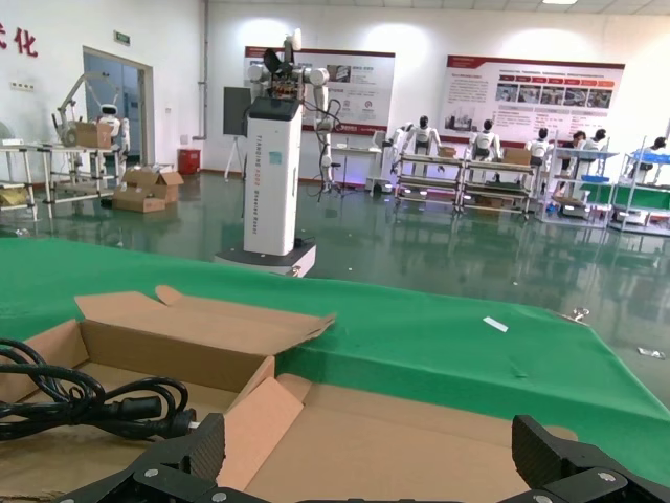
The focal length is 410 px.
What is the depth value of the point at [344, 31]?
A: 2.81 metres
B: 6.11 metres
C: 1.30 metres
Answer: B
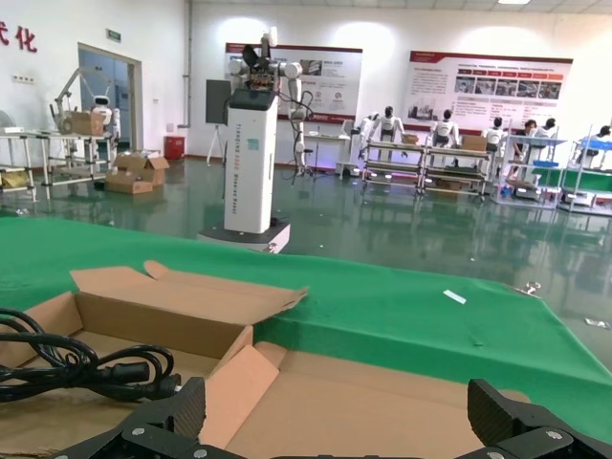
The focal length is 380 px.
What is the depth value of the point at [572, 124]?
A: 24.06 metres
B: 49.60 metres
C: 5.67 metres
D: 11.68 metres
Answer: C
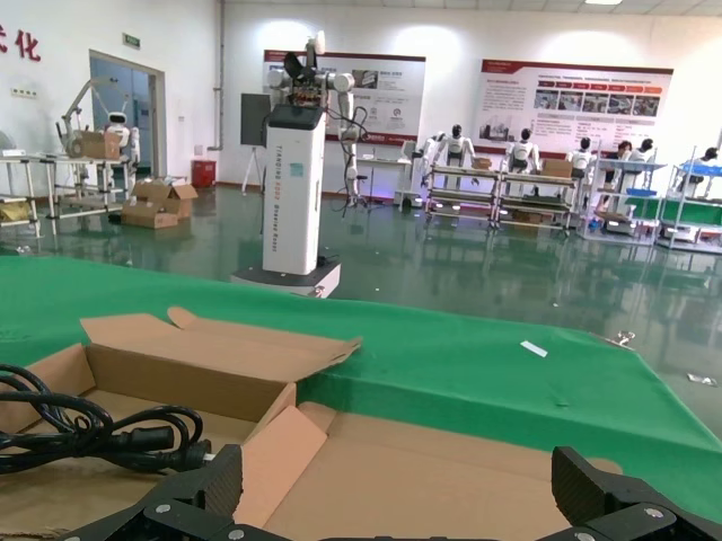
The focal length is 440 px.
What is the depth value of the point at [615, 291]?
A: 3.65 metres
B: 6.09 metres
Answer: A
